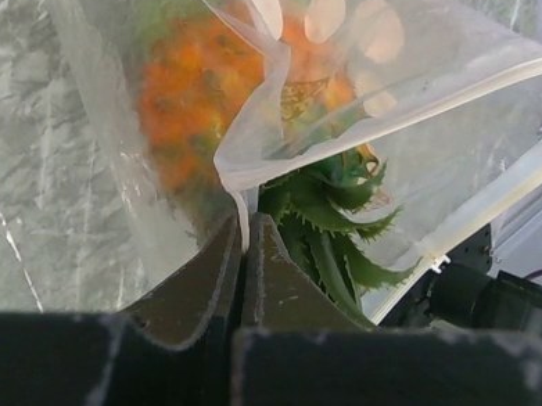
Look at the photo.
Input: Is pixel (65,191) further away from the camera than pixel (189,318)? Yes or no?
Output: Yes.
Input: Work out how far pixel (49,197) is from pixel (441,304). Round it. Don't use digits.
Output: Forty-one centimetres.
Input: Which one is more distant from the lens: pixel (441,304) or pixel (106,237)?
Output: Pixel (441,304).
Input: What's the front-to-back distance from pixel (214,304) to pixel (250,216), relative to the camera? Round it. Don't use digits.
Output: Five centimetres.
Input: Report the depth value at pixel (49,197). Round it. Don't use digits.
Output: Thirty-three centimetres.
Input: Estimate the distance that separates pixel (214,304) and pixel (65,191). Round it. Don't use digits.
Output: Twenty-eight centimetres.
